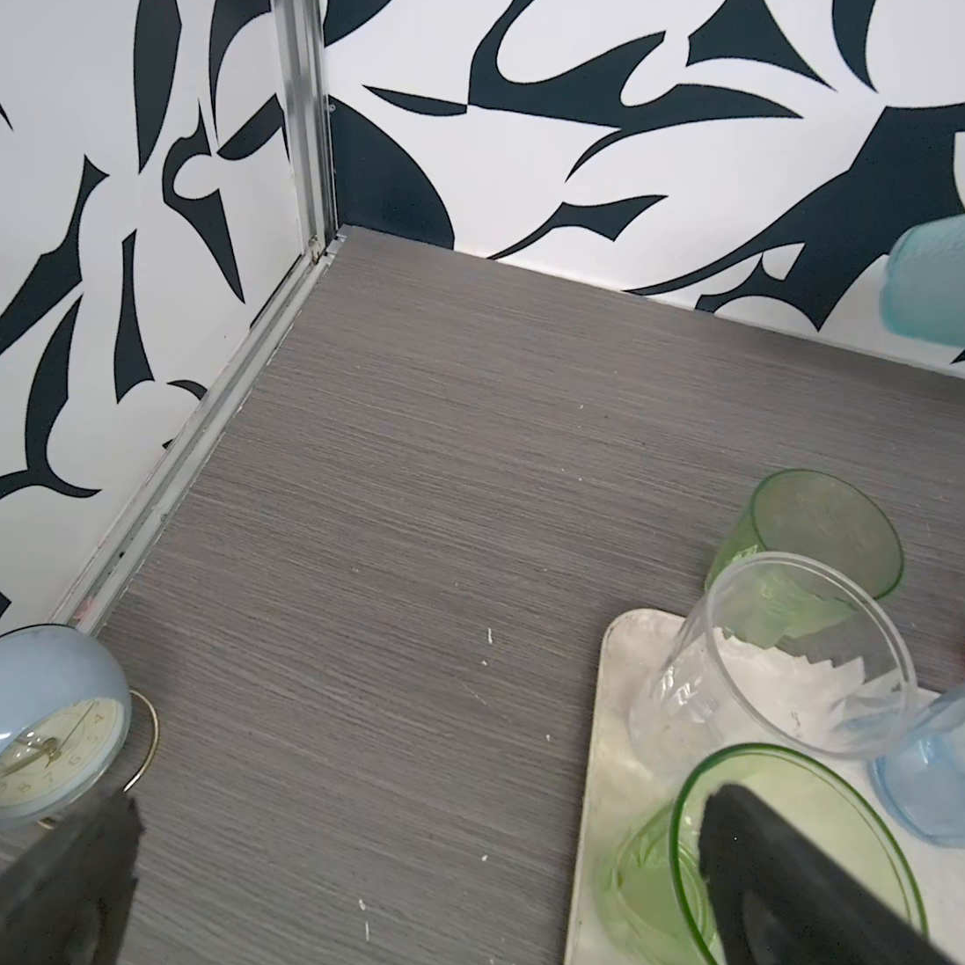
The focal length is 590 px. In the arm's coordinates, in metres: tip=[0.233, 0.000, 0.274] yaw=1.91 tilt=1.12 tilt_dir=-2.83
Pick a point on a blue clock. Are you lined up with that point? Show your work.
Blue clock: pixel (25, 726)
Going straight down, the gripper lands at: (384, 924)
Offset right in the image: about -0.166 m
Offset up in the image: about 0.066 m
Image right, in the arm's axes = (cos(yaw), sin(yaw)) = (cos(1.91), sin(1.91)) = (-0.333, 0.943)
Image up, in the arm's axes = (-sin(yaw), cos(yaw)) = (-0.943, -0.333)
Move = offset right * image right + offset up * image up = -0.166 * (-0.333, 0.943) + 0.066 * (-0.943, -0.333) = (-0.007, -0.179) m
Target = tip + move = (0.233, 0.000) + (-0.007, -0.179) = (0.226, -0.179) m
Distance to move = sqrt((-0.007)^2 + (-0.179)^2) = 0.179 m
Lined up (within 0.02 m)? 0.179 >= 0.02, so no
